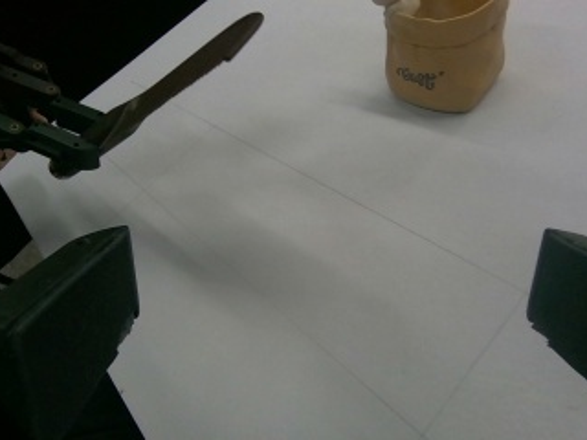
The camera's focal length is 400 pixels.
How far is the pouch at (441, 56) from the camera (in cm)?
27.4
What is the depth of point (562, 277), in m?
0.08
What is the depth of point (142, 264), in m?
0.32
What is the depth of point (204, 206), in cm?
33.4
